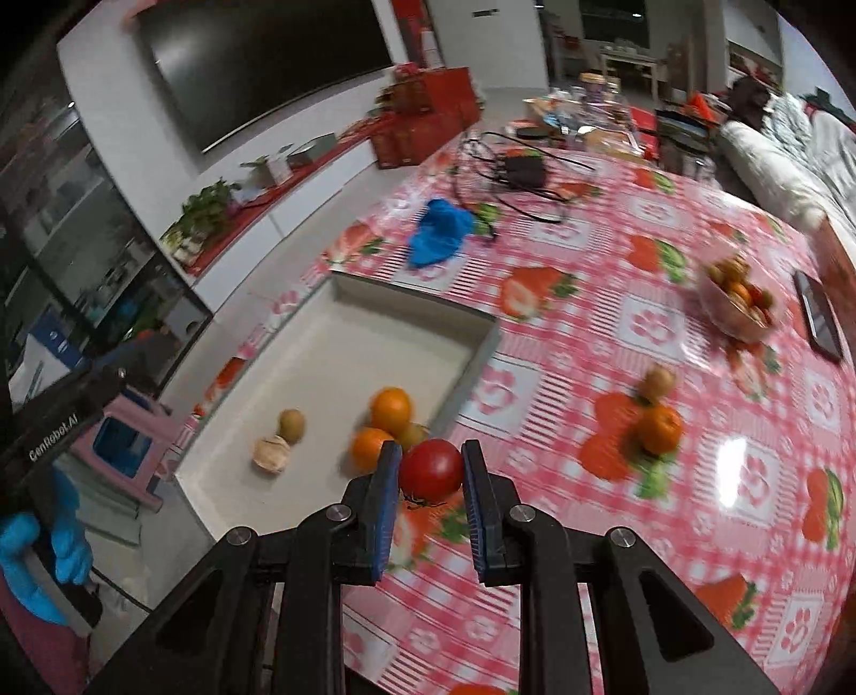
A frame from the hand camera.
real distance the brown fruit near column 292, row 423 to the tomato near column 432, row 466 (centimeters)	19.8
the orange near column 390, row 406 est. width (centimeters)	3.2
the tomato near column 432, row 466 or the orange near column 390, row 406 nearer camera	tomato
